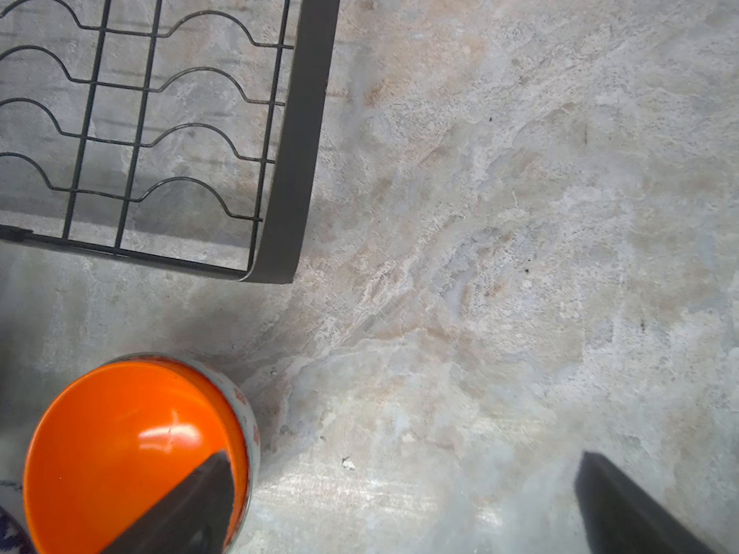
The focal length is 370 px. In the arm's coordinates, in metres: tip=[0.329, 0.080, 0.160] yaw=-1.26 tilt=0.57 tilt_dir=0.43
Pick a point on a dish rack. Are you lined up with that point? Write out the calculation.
Dish rack: at (116, 129)
Where the gripper would land: (420, 370)
Gap right in the picture ≈ -0.218 m
Gap up in the picture ≈ 0.161 m
Picture right, in the arm's axes = (cos(yaw), sin(yaw)) = (cos(-1.26), sin(-1.26)) = (0.306, -0.952)
Picture up, in the arm's axes = (-sin(yaw), cos(yaw)) = (0.952, 0.306)
Move = gap right · picture right + gap up · picture up = -0.218 · (0.306, -0.952) + 0.161 · (0.952, 0.306) = (0.087, 0.257) m
Goal = tip + move = (0.329, 0.080) + (0.087, 0.257) = (0.416, 0.337) m
Distance to move = √(0.087² + 0.257²) = 0.271 m
Lined up (within 0.02 m)? 0.271 ≥ 0.02, so no
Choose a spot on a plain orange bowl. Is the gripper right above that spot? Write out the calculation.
Plain orange bowl: at (134, 424)
Where the gripper would land: (420, 370)
Gap right in the picture ≈ -0.167 m
Gap up in the picture ≈ -0.023 m
Picture right, in the arm's axes = (cos(yaw), sin(yaw)) = (cos(-1.26), sin(-1.26)) = (0.306, -0.952)
Picture up, in the arm's axes = (-sin(yaw), cos(yaw)) = (0.952, 0.306)
Move = gap right · picture right + gap up · picture up = -0.167 · (0.306, -0.952) + (-0.023) · (0.952, 0.306) = (-0.073, 0.152) m
Goal = tip + move = (0.329, 0.080) + (-0.073, 0.152) = (0.256, 0.232) m
Distance to move = √((-0.073)² + 0.152²) = 0.169 m
Lined up (within 0.02 m)? 0.169 ≥ 0.02, so no
